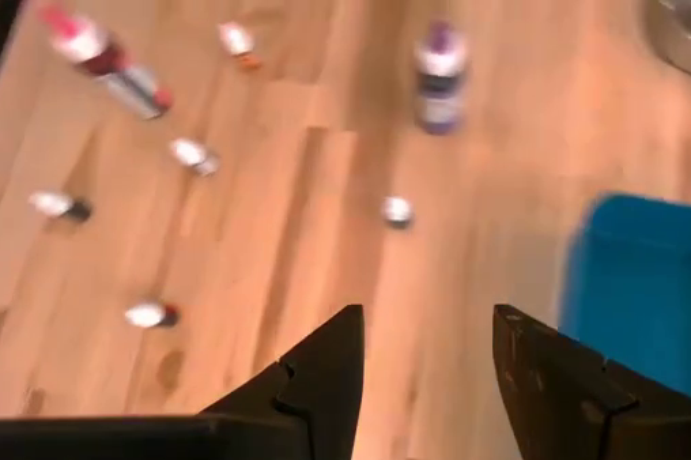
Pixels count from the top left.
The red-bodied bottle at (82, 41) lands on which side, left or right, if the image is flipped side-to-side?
right

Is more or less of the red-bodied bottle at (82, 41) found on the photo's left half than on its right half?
more

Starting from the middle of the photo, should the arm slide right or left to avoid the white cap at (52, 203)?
right

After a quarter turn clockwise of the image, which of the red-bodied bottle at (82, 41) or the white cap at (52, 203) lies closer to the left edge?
the white cap

